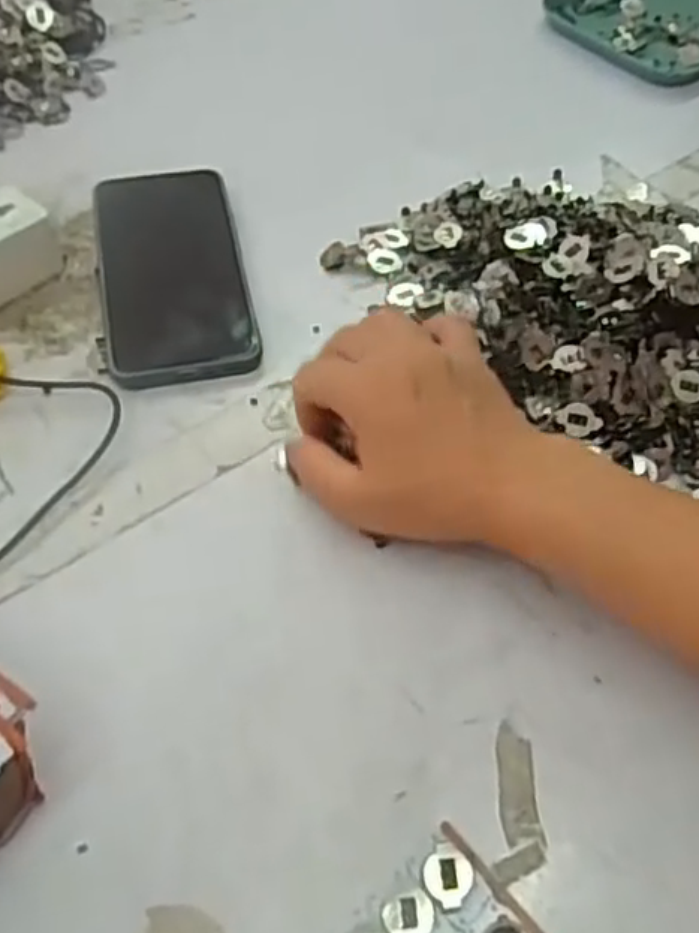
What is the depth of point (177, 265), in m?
0.507
